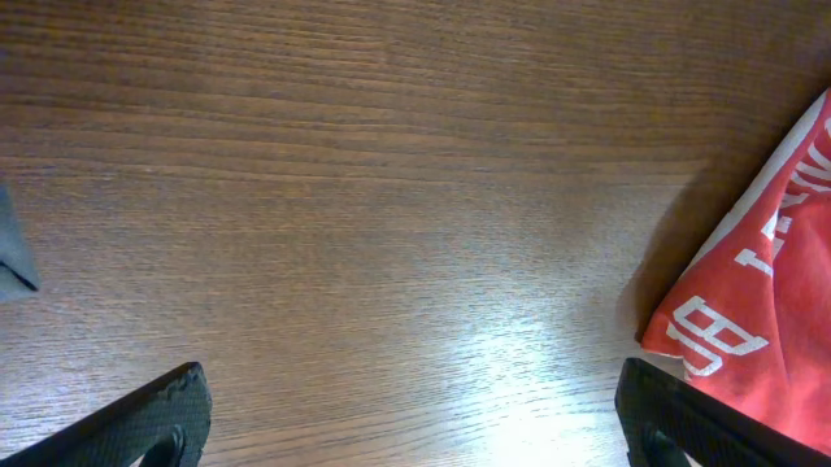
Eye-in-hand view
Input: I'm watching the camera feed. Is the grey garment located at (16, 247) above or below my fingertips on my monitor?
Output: In the photo, the grey garment located at (16, 247) is above the fingertips.
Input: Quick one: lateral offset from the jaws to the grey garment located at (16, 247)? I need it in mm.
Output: It comes to 111 millimetres left.
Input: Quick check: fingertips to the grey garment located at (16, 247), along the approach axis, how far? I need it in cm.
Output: About 3.2 centimetres along the axis.
